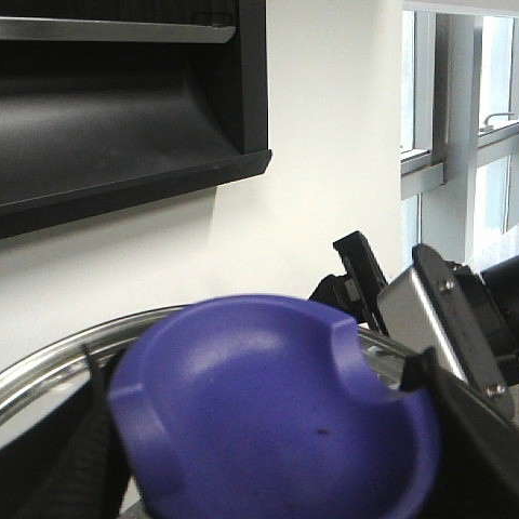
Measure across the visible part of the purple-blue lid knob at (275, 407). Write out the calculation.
Physical size: about 5.4 cm
Edges: (111, 407), (431, 407)
Size in pixels = 431 - 111 = 320 px
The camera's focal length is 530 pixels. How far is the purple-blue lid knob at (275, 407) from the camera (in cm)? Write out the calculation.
Distance = focal length * physical size / size in pixels = 530 * 5.4 / 320 = 8.9 cm
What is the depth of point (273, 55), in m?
0.58
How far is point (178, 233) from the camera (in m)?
0.52
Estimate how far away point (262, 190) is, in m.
0.60
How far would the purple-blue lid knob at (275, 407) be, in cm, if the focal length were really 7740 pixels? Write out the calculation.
Distance = focal length * physical size / size in pixels = 7740 * 5.4 / 320 = 130.6 cm
